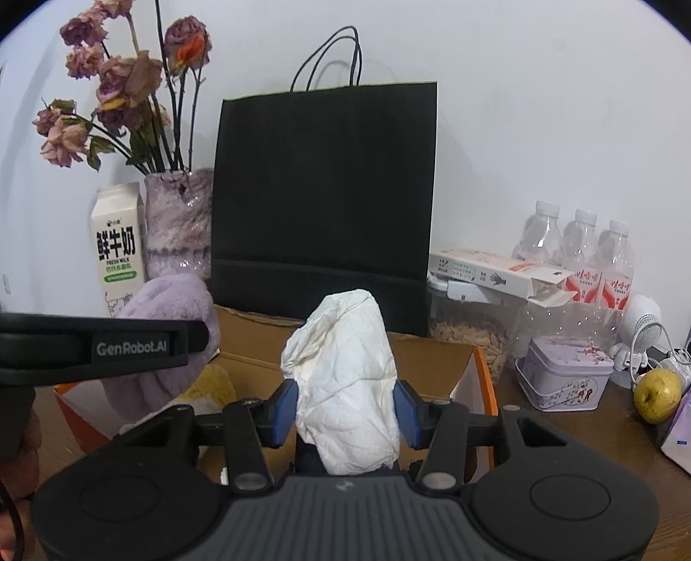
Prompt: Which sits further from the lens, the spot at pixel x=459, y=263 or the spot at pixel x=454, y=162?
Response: The spot at pixel x=454, y=162

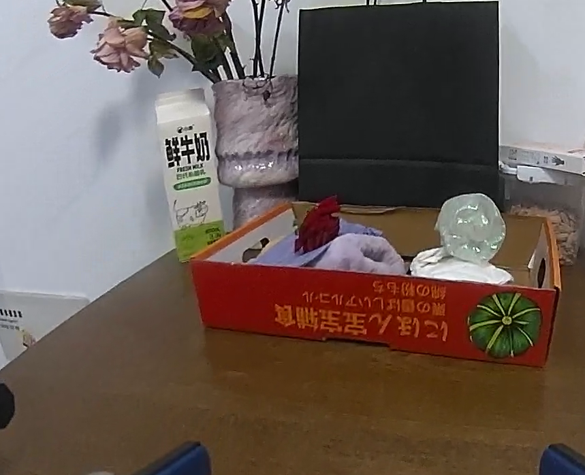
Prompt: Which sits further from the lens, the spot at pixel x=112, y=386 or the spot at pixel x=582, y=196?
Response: The spot at pixel x=582, y=196

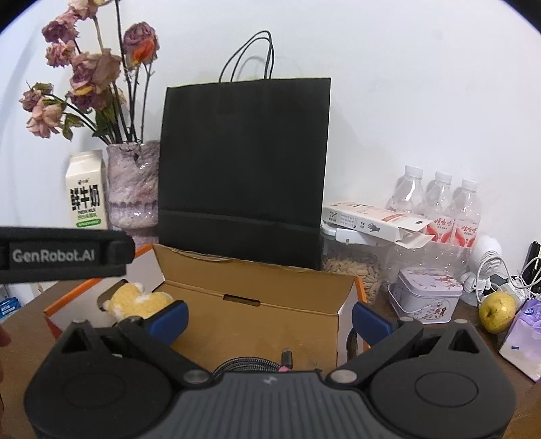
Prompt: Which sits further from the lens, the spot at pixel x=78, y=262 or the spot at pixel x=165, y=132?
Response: The spot at pixel x=165, y=132

